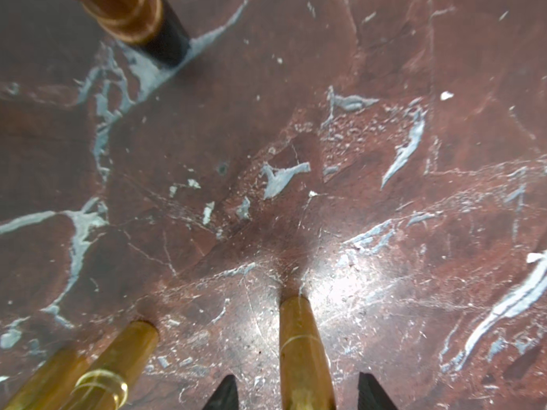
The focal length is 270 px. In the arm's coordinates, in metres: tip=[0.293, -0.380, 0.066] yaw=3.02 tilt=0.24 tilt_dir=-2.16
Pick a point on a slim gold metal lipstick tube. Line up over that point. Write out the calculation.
Slim gold metal lipstick tube: pixel (306, 369)
Going straight down, the gripper lands at: (298, 384)
Gap right in the image: about 0.002 m
Gap up in the image: about 0.005 m
Image right, in the arm's axes = (cos(yaw), sin(yaw)) = (cos(3.02), sin(3.02)) = (-0.993, 0.121)
Image up, in the arm's axes = (-sin(yaw), cos(yaw)) = (-0.121, -0.993)
Move = gap right * image right + gap up * image up = 0.002 * (-0.993, 0.121) + 0.005 * (-0.121, -0.993) = (-0.003, -0.005) m
Target = tip + move = (0.293, -0.380) + (-0.003, -0.005) = (0.290, -0.385) m
Distance to move = sqrt((-0.003)^2 + (-0.005)^2) = 0.006 m
Lined up before moving (within 0.02 m)? 0.006 < 0.02, so yes
